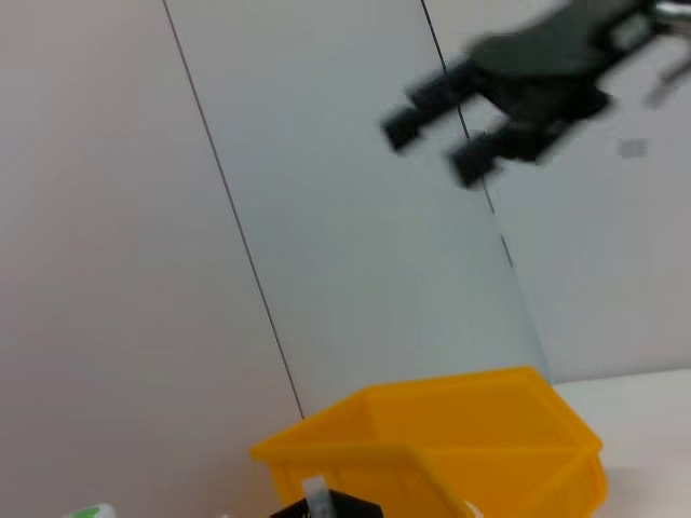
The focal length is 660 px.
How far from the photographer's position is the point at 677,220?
0.749m

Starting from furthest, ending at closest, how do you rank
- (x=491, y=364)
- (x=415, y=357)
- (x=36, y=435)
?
(x=491, y=364) → (x=415, y=357) → (x=36, y=435)

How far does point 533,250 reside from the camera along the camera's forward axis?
2.874ft

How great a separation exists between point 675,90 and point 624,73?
58 mm

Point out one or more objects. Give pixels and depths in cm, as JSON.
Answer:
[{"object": "trash can", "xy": [433, 442], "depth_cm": 56.3}]

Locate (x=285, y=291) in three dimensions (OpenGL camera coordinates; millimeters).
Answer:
(-53, -30, -656)

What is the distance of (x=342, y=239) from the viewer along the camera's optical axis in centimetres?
72.1

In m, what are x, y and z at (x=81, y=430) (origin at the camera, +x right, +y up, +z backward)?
(-0.195, -0.128, -0.506)

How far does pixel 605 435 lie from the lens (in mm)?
652

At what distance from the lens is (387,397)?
59.3 cm

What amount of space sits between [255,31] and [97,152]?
0.242 m

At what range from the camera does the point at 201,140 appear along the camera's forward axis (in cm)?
63.6

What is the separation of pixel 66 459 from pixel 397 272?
0.406 m

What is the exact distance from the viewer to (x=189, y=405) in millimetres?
566

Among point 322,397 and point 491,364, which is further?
point 491,364

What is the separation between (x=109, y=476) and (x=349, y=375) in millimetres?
258

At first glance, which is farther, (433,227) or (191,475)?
(433,227)

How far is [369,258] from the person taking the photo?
74.0 centimetres
